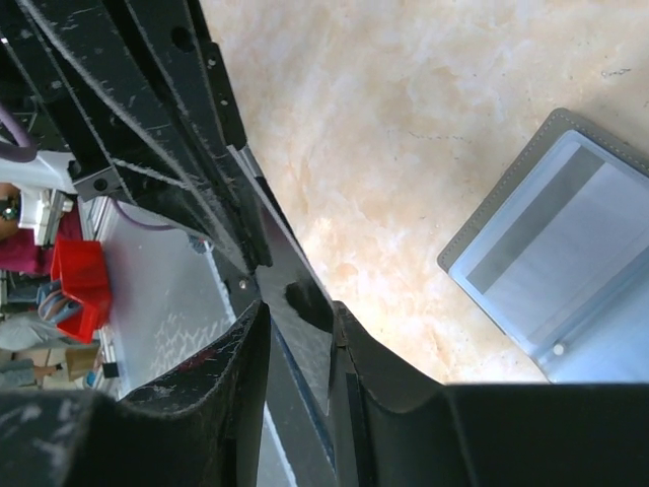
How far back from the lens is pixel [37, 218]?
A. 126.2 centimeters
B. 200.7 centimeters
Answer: A. 126.2 centimeters
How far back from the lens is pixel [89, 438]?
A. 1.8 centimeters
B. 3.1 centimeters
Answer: B. 3.1 centimeters
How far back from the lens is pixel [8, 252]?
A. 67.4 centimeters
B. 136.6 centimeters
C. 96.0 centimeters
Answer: B. 136.6 centimeters
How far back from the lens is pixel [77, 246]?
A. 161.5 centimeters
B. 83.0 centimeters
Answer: B. 83.0 centimeters
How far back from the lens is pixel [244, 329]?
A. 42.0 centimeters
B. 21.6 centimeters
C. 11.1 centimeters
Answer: C. 11.1 centimeters
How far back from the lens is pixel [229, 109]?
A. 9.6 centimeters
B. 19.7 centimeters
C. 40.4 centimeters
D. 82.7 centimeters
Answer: B. 19.7 centimeters
